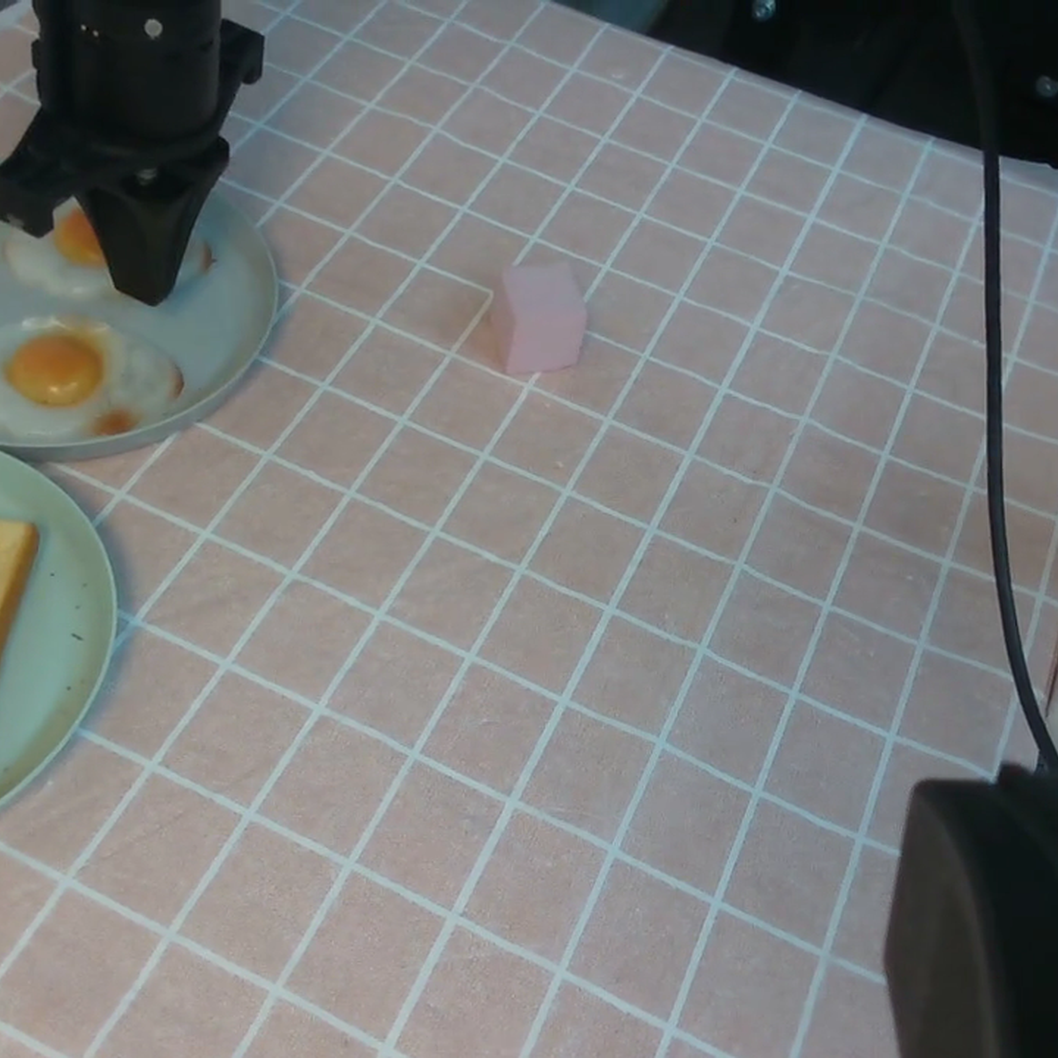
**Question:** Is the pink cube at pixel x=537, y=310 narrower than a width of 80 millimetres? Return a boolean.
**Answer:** True

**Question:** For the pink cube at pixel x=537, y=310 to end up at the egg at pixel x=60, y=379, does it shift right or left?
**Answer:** Left

